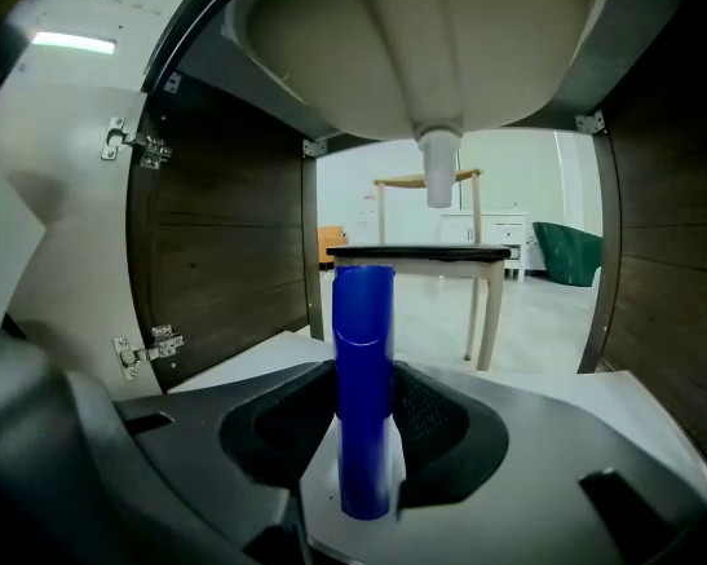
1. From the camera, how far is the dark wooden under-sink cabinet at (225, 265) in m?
0.325
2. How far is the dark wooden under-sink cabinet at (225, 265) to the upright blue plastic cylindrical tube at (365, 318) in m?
0.337
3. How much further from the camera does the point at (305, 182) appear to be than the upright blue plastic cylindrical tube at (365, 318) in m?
0.392
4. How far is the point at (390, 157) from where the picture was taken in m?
2.543
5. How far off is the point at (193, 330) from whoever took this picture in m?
0.275
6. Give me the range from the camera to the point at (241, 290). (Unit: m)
0.357
